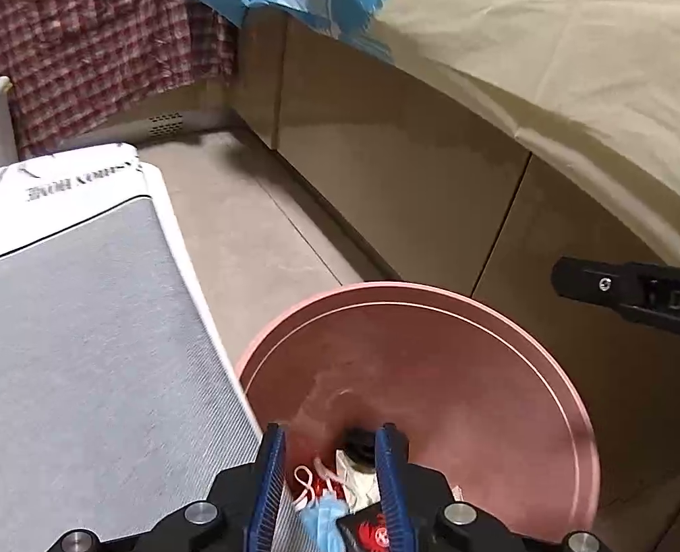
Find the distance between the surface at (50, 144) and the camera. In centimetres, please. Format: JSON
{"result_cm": 89}
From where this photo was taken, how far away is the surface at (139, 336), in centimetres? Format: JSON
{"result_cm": 20}
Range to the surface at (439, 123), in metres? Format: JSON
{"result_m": 0.46}
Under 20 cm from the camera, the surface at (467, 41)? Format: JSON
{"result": false}
